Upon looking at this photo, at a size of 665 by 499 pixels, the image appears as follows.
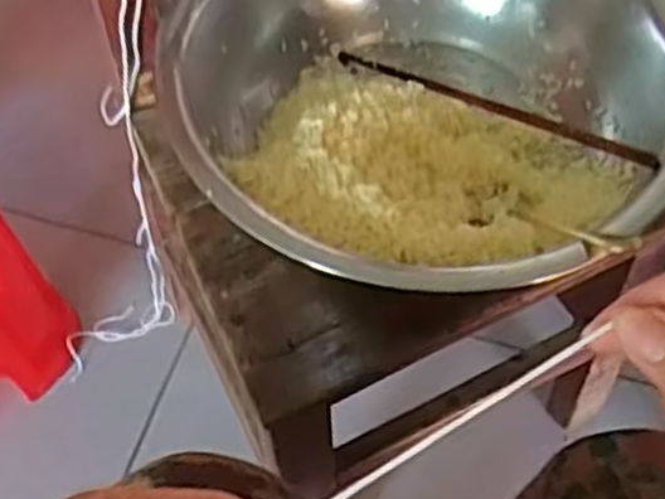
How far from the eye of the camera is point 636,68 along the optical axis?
1.900 ft

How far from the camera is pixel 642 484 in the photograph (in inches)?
15.99

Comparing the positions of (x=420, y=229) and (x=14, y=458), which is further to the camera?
(x=14, y=458)

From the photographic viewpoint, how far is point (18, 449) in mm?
874

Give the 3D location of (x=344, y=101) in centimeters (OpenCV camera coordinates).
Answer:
(0.8, -9.2, 57.5)

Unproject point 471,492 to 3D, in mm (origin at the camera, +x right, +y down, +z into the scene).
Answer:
(122, 212, 820)

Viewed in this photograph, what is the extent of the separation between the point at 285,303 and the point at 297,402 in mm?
61

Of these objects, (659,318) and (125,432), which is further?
(125,432)

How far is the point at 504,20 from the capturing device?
0.63 metres

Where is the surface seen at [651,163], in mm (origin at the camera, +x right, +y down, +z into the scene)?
(180, -49, 515)

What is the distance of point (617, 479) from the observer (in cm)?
41.2

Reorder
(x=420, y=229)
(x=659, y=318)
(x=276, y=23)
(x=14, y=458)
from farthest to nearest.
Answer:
(x=14, y=458), (x=276, y=23), (x=420, y=229), (x=659, y=318)

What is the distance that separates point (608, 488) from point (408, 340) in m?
0.16

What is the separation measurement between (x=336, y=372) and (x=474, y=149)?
6.65 inches

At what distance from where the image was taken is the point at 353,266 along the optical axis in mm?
475

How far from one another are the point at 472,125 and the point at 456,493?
1.194 feet

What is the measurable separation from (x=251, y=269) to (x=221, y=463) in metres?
0.17

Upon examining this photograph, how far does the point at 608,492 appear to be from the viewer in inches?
16.10

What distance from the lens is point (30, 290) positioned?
0.88m

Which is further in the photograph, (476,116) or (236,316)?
(476,116)

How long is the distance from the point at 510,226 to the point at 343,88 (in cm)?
14.8

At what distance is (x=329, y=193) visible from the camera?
1.703 ft

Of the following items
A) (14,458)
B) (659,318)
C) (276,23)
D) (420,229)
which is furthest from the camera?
(14,458)
